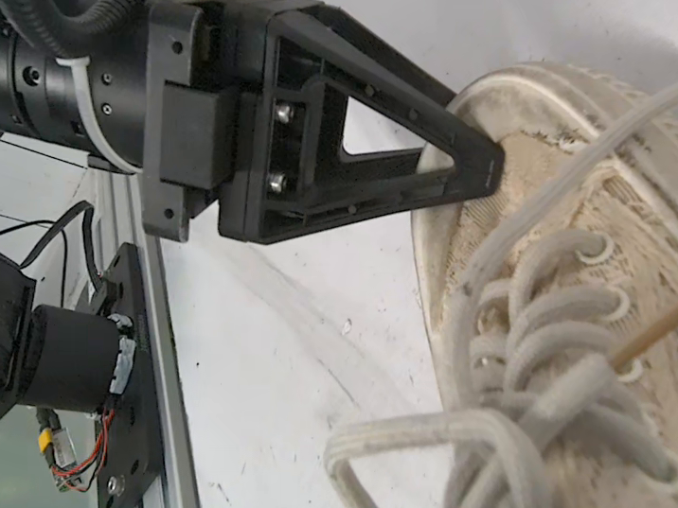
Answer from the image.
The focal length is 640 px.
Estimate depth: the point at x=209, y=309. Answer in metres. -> 0.403 m.
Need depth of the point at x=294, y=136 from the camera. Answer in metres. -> 0.203 m.
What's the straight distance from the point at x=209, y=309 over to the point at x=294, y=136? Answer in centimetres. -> 22.0 cm.
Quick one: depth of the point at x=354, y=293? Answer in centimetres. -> 29.5 cm.
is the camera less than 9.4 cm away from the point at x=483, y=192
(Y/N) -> N.
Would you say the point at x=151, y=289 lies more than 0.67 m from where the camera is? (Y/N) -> N.
